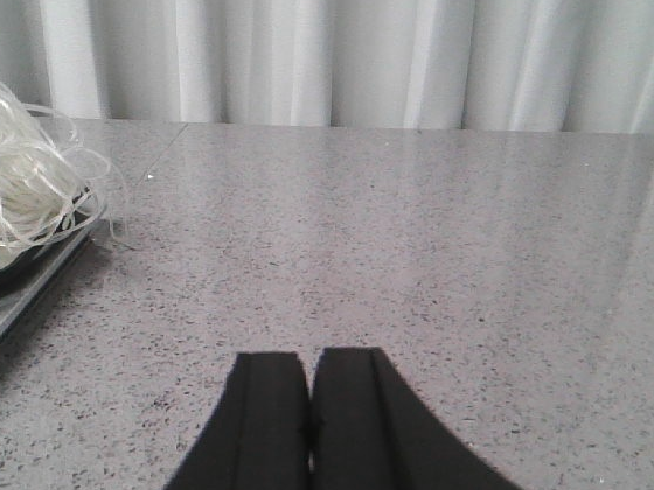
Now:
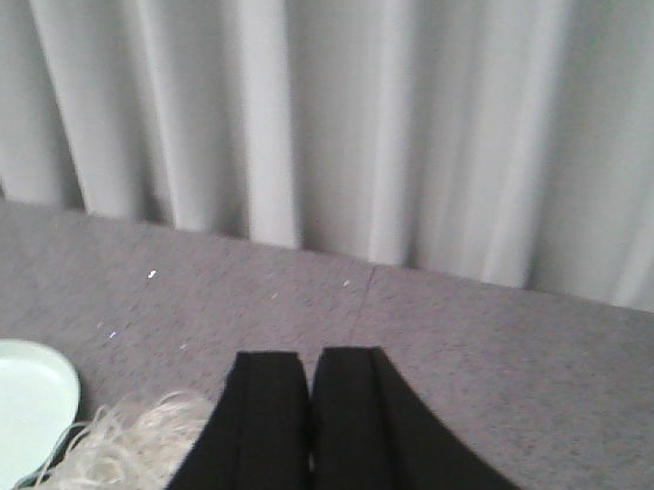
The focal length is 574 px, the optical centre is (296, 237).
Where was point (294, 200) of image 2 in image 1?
[94, 55]
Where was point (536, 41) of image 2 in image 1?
out of view
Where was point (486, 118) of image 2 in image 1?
out of view
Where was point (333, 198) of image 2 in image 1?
[137, 61]
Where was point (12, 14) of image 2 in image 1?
out of view
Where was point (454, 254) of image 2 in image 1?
[263, 104]
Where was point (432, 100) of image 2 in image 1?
out of view
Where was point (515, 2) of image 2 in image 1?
out of view
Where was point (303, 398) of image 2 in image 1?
on the gripper
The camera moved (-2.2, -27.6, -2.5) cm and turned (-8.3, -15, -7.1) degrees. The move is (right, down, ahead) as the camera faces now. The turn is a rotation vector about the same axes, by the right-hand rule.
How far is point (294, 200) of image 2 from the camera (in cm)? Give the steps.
Same point in image 1: (94, 55)
Lens distortion: small
With the camera's turn undone = (94, 55) rotated by (8.3, 15, 7.1) degrees = (274, -45)
Shift in y = -45 − 200 = -245 px
Pixels from centre = -45 − 237 = -282 px
Depth = (focal length × move down − pixels from centre × move ahead) ÷ shift = (574 × (-27.6) − (-282) × (-2.5)) ÷ (-245) = (-15842.4 − 705) ÷ (-245) = -16547.4 ÷ (-245) = 67.5 cm
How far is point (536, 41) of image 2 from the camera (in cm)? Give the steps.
Same point in image 1: out of view, so can't triangulate
Depth ≈ 52.4 cm
